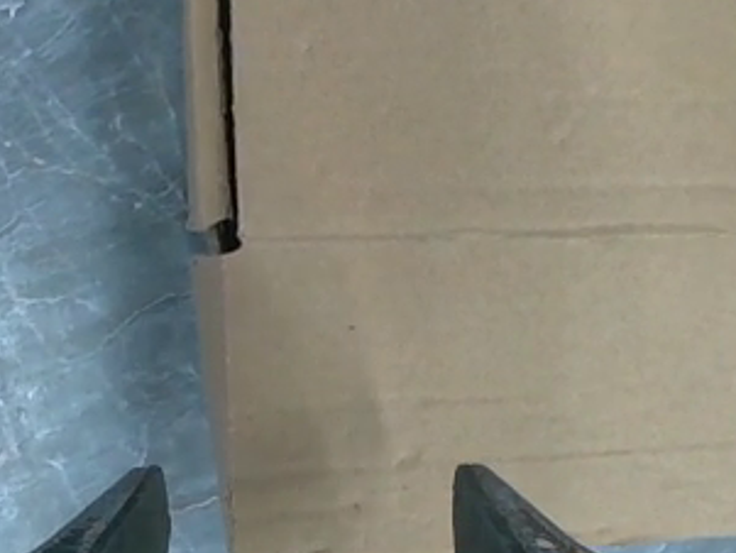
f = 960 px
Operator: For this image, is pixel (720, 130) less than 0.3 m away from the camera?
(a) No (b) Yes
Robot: (b) Yes
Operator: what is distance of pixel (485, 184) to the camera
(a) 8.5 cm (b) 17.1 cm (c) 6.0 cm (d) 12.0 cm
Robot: (b) 17.1 cm
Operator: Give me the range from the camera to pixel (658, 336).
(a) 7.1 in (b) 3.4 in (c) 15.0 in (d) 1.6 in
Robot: (a) 7.1 in
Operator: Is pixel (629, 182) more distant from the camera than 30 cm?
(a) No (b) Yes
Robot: (a) No
